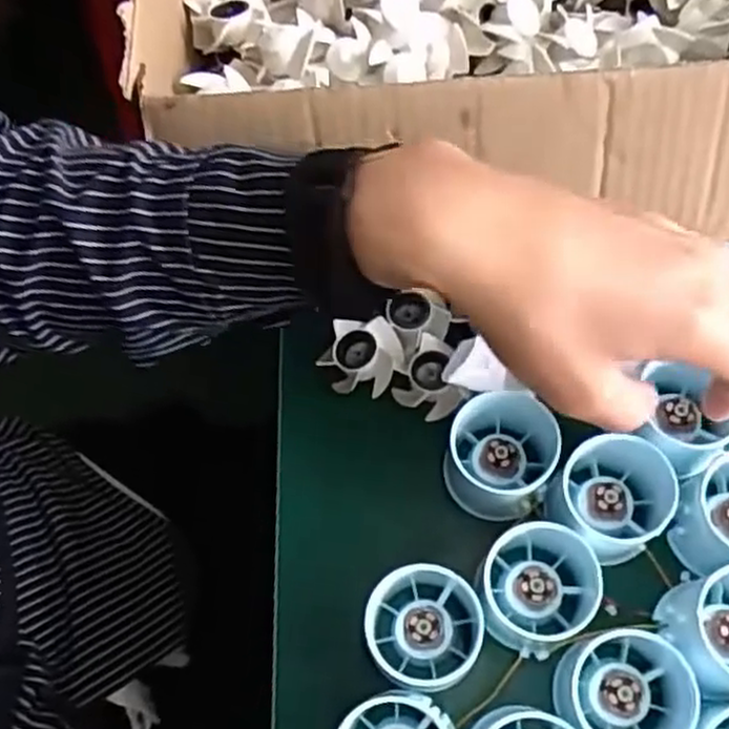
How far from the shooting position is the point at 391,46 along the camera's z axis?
445mm

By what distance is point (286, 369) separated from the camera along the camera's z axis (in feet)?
1.443

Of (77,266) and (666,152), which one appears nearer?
(77,266)

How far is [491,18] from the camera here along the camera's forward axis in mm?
461

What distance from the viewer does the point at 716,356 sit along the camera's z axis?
28.8cm

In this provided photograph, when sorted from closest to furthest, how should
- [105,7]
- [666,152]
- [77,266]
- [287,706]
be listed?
1. [77,266]
2. [666,152]
3. [287,706]
4. [105,7]

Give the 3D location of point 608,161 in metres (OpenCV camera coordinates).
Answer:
(0.115, -0.095, 0.374)

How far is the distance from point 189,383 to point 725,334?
1.579 feet

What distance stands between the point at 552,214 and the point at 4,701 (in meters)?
0.412

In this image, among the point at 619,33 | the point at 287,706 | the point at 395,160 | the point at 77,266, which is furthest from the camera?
the point at 619,33

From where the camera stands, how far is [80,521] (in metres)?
0.552

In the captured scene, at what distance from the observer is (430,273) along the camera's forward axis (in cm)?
26.9

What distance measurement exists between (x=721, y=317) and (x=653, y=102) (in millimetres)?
132

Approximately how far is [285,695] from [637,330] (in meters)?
0.281

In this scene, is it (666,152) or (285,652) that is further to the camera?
(285,652)

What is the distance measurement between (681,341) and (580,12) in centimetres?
28.4

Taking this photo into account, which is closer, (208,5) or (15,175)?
(15,175)

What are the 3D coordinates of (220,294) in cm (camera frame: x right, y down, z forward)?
(-5.9, -2.8, 32.4)

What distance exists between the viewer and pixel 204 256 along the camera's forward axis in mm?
314

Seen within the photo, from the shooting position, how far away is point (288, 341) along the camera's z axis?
43.4cm

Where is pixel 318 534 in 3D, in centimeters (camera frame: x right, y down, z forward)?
(-2.6, 9.7, 44.7)

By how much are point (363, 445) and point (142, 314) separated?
0.158m

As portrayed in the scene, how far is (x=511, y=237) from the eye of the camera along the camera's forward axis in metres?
0.272
